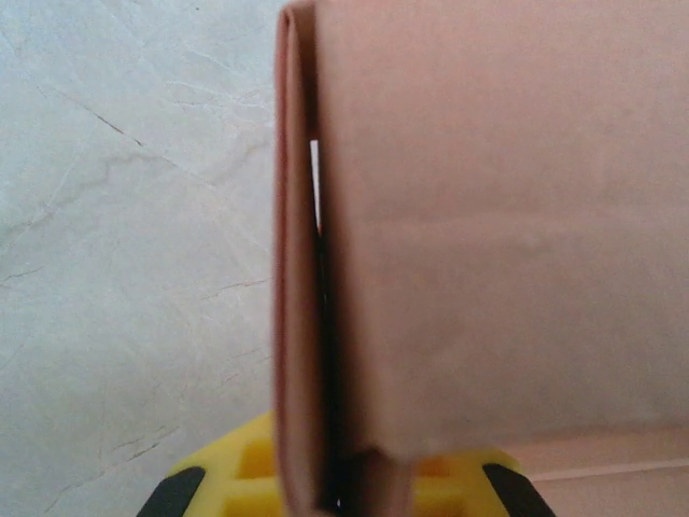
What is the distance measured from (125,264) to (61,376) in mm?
40

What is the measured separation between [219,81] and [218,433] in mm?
151

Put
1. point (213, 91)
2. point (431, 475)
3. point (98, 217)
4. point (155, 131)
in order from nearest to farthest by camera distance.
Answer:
point (431, 475) → point (98, 217) → point (155, 131) → point (213, 91)

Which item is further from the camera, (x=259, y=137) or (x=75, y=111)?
(x=259, y=137)

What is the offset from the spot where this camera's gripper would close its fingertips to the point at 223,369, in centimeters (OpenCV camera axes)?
(-4.4, 0.6, 6.6)

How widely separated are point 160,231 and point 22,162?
0.047m

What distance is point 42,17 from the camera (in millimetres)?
150

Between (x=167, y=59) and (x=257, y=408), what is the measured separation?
0.490ft

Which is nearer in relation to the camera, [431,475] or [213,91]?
[431,475]

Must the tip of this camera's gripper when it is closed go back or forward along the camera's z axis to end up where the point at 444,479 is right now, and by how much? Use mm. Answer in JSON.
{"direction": "back", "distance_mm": 33}

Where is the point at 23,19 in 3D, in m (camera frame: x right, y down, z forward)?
(-0.109, -0.083, 0.145)

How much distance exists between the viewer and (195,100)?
7.17 inches

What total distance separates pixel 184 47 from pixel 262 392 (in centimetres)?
15.2

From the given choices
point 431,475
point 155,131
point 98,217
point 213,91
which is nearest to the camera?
point 431,475

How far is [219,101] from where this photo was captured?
0.623 feet

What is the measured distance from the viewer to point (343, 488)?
0.060 metres

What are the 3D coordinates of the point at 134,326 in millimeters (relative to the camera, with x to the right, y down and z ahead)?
(-69, 23, 143)

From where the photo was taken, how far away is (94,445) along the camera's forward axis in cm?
12.7

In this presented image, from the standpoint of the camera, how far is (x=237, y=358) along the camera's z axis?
0.164 m

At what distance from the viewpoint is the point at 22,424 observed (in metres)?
0.117

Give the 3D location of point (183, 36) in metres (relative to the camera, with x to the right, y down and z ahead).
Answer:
(-0.069, -0.100, 0.187)

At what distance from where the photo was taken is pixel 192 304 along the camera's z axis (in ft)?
0.518

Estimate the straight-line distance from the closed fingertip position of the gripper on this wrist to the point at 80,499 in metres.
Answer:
0.088

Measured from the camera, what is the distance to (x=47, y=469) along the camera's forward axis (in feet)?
0.388

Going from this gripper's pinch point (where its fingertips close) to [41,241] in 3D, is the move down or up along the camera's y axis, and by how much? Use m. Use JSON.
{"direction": "up", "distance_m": 0.041}

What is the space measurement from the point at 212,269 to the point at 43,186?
62 millimetres
